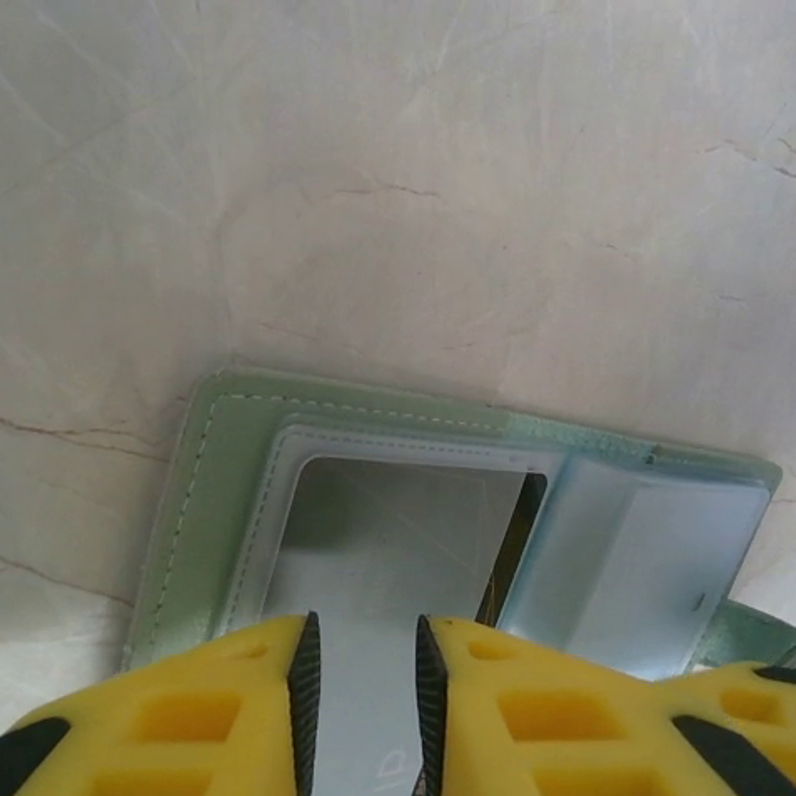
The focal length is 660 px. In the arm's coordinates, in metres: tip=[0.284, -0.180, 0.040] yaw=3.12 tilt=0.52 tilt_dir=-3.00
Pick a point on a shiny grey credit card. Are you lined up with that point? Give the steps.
Shiny grey credit card: at (391, 551)
Going straight down, the gripper lands at: (320, 590)
Error right in the image ≈ 0.013 m
Error up in the image ≈ 0.003 m
Image right, in the arm's axes = (cos(yaw), sin(yaw)) = (cos(3.12), sin(3.12)) = (-1.000, 0.022)
Image up, in the arm's axes = (-sin(yaw), cos(yaw)) = (-0.022, -1.000)
Move = error right * image right + error up * image up = 0.013 * (-1.000, 0.022) + 0.003 * (-0.022, -1.000) = (-0.013, -0.003) m
Goal = tip + move = (0.284, -0.180) + (-0.013, -0.003) = (0.271, -0.183) m
Length of the move = sqrt((-0.013)^2 + (-0.003)^2) = 0.013 m
Lined up (within 0.02 m)? 0.013 < 0.02, so yes
